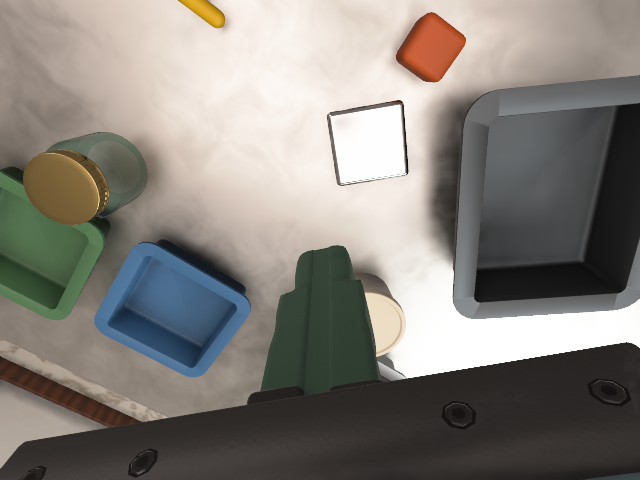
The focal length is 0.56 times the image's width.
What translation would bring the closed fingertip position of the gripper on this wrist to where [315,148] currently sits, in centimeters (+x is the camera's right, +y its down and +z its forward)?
(-0.8, -12.4, 30.2)

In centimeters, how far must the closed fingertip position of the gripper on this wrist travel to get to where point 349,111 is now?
31.8

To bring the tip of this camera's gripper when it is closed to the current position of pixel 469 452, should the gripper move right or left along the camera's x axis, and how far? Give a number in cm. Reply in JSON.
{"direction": "right", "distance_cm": 1.7}

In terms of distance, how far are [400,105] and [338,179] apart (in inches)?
4.35

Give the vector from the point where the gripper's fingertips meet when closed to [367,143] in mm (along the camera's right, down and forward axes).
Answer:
(53, -126, 286)

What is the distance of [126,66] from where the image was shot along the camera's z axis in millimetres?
421

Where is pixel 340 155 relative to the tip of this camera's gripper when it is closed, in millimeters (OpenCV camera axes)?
(22, -114, 293)

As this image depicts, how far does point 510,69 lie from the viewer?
414 millimetres

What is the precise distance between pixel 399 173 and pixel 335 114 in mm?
105

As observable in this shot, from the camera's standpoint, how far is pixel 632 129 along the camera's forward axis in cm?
40.5

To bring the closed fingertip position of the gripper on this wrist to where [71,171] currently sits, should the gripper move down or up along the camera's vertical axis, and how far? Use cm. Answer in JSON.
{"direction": "up", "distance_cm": 8.0}

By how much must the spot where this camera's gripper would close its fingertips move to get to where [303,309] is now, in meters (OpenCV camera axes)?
(-0.008, 0.009, -0.042)

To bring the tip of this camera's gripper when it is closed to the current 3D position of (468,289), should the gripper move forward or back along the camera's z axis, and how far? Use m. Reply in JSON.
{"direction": "forward", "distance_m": 0.287}

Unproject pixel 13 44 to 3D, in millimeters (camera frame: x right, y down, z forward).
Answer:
(-343, -219, 414)

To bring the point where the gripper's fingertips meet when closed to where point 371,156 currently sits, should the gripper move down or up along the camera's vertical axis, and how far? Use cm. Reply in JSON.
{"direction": "up", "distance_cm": 11.2}

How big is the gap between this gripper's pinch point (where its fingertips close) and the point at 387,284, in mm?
393

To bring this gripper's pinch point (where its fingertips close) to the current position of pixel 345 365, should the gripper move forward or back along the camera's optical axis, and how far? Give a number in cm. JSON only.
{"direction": "back", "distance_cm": 6.7}

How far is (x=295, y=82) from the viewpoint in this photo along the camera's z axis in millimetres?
424

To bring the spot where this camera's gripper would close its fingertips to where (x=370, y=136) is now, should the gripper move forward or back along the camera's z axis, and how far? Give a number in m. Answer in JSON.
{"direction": "forward", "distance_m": 0.283}

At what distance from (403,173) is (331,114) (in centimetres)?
11.2
